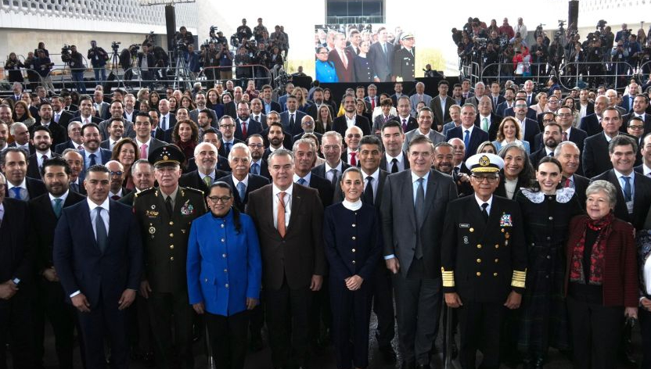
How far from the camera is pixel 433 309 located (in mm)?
4673

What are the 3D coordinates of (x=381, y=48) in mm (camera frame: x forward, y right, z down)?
(20772, 2022, -4889)

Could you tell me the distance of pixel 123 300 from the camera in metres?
4.45

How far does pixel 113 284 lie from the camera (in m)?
4.40

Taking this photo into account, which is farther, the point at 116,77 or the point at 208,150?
the point at 116,77

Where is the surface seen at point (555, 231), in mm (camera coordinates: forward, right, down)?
(4296, 1730, 350)

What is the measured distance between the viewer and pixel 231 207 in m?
4.46

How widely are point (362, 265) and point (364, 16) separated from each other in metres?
36.7

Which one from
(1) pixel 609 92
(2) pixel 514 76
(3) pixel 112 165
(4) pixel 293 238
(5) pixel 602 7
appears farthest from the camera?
(5) pixel 602 7

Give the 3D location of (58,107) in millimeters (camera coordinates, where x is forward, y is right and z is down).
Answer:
(11143, -5072, -1465)

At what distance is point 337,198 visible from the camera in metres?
5.15

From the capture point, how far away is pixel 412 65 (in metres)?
21.1

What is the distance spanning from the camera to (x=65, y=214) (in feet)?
14.2

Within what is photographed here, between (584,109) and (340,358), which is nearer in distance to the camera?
(340,358)

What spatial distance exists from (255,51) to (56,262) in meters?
14.5

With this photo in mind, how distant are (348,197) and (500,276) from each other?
1.29 metres

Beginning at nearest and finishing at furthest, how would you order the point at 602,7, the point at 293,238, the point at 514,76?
the point at 293,238
the point at 514,76
the point at 602,7

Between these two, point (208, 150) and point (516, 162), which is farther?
point (208, 150)

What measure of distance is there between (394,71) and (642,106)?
13294 mm

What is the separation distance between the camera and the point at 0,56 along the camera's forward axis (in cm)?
2424

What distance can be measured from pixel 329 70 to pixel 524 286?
16804 millimetres

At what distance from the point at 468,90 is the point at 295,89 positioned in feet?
14.3

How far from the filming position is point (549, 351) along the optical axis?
17.2 feet
